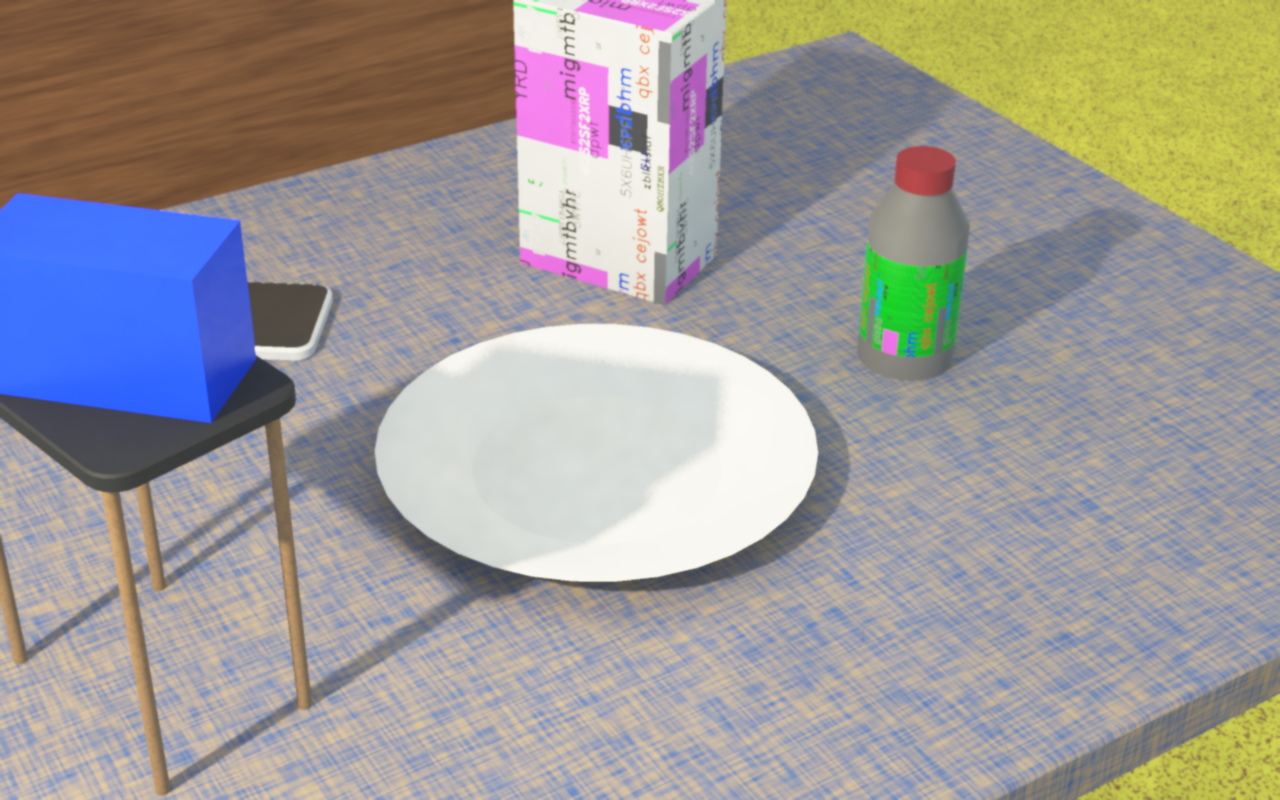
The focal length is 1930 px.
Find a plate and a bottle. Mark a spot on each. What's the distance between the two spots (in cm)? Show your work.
Plate: at (596, 452), depth ≈ 96.2 cm
Bottle: at (914, 270), depth ≈ 98.9 cm
Difference across the image ≈ 18.7 cm
Depth difference = 98.9 - 96.2 = 2.7 cm
Straight-line distance = √(difference across the image² + depth difference²) = √(18.7² + 2.7²) = 18.9 cm
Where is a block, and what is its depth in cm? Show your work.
Location: (122, 307)
Opposite edges: (113, 408), (137, 208)
Span in pixels = √((137 - 113)² + (408 - 208)²) = 201 px
True span ≈ 7.4 cm
Depth = focal length · true span / span in pixels = 1930 · 7.4 / 201 = 71.1 cm
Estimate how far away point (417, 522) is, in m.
0.888
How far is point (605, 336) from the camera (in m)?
1.027
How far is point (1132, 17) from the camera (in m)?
3.699
